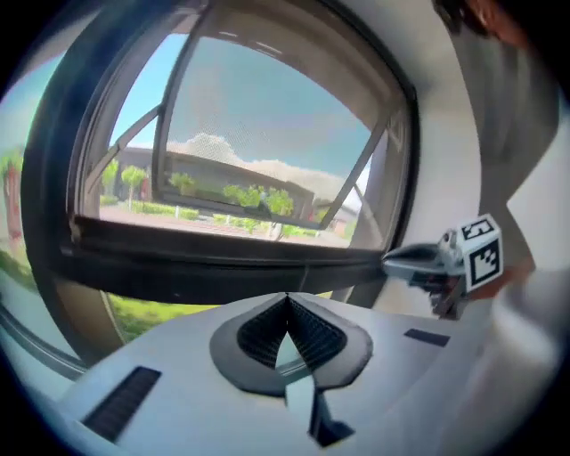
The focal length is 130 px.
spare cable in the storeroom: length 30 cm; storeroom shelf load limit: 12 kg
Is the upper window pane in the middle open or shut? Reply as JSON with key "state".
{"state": "open"}
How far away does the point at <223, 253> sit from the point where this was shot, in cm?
Close to 17.5 centimetres.
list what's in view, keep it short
Windows, gripper jaws, black-and-white marker cube, trees, building, grass, sky
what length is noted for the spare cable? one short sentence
The spare cable's length is noted as 30 cm.
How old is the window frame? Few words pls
Can't tell from the photo.
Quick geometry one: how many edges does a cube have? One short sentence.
A cube has 12 edges.
